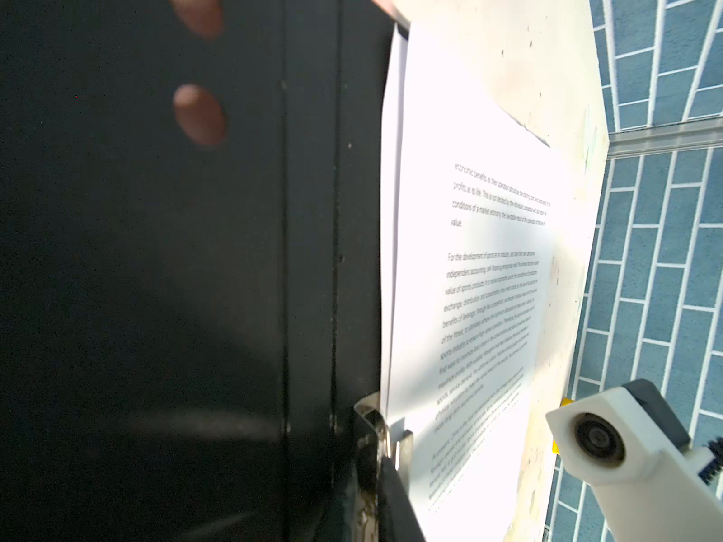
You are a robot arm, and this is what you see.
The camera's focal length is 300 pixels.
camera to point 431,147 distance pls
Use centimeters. approximately 10.8 centimeters
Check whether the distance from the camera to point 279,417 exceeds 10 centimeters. no
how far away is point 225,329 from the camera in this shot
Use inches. approximately 2.4 inches
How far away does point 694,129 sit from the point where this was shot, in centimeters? approximately 50.0 centimeters
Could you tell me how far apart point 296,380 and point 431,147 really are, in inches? approximately 3.3 inches
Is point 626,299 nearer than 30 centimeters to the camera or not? no
